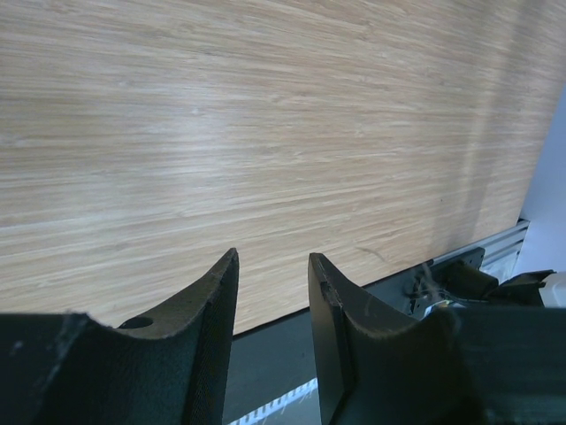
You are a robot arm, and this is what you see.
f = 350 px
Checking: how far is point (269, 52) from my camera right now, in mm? About 256 mm.
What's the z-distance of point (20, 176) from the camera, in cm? 19.1 cm or so.
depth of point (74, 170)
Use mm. I'd say 206 mm.
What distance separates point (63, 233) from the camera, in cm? Looks like 21.3 cm.
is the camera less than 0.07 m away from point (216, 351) no
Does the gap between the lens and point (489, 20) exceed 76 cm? no
